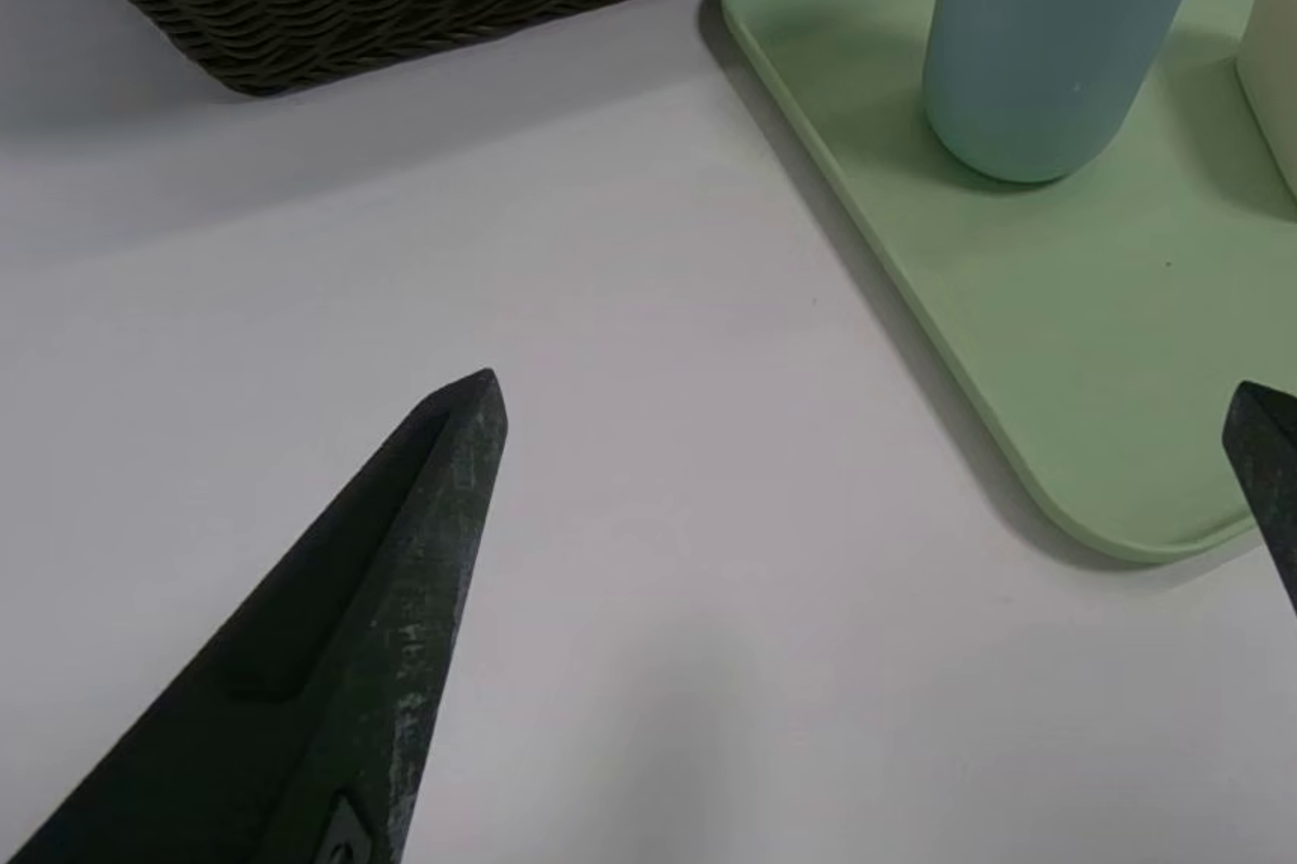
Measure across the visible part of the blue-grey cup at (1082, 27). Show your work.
True size ~ 6.4 cm
Edges: (938, 2), (1162, 42)
Size in pixels = sqrt((1162 - 938)**2 + (42 - 2)**2) = 228 px
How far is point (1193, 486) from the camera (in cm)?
26.7
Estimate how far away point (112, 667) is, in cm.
23.0
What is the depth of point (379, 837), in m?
0.083
